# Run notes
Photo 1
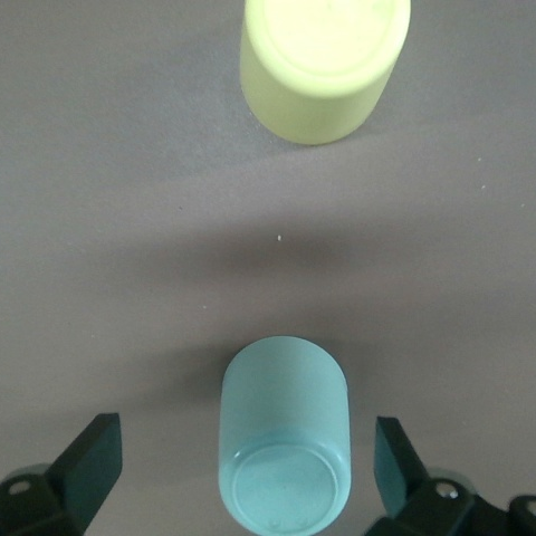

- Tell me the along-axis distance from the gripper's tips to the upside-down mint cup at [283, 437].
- approx. 12 mm
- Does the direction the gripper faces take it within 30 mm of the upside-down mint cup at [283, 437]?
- yes
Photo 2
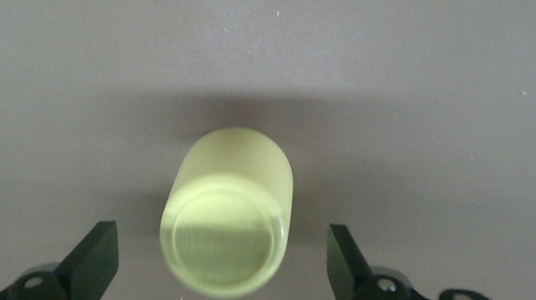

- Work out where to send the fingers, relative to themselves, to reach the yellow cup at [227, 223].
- 1 mm right; 9 mm up; 10 mm back
